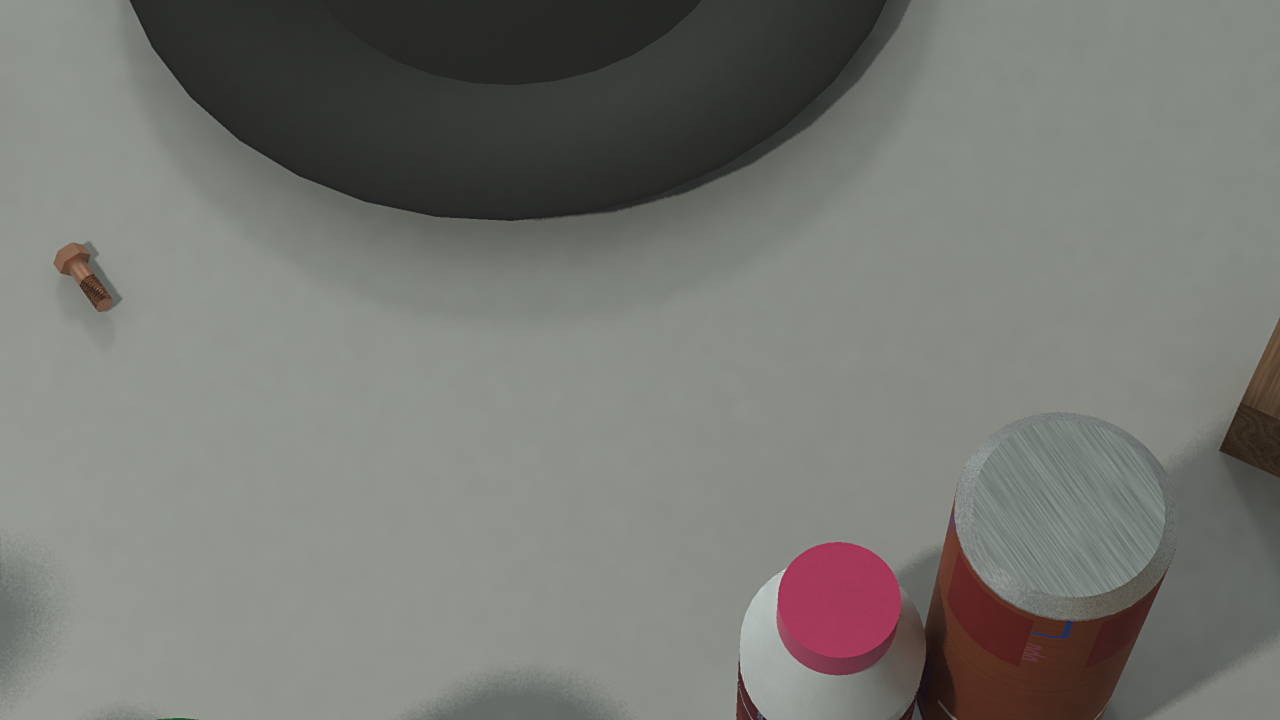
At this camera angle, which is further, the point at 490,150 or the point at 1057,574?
the point at 490,150

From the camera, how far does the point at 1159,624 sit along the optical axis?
752 mm

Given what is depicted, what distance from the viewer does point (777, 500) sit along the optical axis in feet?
2.528

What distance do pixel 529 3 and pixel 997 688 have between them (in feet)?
0.951

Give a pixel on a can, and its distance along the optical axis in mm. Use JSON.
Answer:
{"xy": [1046, 572], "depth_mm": 617}

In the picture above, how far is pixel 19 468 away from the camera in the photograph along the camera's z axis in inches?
30.68

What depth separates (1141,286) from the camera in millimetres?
799

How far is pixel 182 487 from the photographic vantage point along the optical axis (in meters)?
0.776

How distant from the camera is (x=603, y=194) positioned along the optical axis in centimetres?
79.8

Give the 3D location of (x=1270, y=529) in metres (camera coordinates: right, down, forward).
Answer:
(0.182, 0.049, 0.764)

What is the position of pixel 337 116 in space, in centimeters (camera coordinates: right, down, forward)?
(-9.3, -7.5, 81.6)

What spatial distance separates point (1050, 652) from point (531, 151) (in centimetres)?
25.5

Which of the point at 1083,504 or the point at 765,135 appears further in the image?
the point at 765,135

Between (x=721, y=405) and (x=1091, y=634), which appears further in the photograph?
(x=721, y=405)

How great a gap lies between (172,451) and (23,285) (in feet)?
0.244

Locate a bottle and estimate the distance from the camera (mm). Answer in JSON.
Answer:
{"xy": [831, 641], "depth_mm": 640}

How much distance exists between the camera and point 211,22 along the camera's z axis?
0.831m

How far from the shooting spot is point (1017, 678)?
2.156 ft

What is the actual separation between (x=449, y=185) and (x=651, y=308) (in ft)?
0.235
